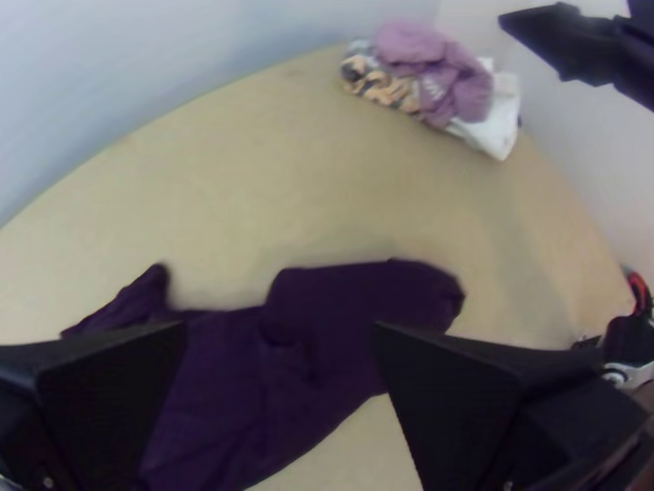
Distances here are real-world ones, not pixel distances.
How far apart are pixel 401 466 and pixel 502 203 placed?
1.198ft

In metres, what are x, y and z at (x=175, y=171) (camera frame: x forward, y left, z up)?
(0.379, 0.200, 0.102)

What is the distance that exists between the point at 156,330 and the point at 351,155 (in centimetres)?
37.3

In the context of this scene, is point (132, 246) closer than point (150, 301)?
No

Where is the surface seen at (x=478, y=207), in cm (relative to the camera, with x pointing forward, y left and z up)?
(39.6, -21.0, 5.2)

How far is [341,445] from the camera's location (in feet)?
0.873

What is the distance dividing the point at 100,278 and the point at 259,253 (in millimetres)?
204

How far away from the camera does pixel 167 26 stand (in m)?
0.343

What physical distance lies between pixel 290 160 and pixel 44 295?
0.385 m

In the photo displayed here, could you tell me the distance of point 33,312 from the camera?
0.273 meters

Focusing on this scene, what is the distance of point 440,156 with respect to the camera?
426mm

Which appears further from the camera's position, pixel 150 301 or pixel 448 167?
pixel 448 167

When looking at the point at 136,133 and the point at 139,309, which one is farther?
the point at 136,133

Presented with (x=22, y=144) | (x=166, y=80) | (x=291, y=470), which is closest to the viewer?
(x=291, y=470)

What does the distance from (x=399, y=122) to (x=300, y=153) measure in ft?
0.549

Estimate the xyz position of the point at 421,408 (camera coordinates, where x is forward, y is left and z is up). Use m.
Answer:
(0.077, -0.028, -0.045)

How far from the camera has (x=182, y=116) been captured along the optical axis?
0.423 m

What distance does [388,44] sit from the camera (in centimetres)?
38.3

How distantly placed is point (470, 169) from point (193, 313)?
1.360 feet

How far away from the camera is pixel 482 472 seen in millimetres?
50

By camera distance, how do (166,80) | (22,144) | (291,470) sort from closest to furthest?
(291,470)
(22,144)
(166,80)

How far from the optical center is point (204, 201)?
0.363 m

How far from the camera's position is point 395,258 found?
34.4 centimetres
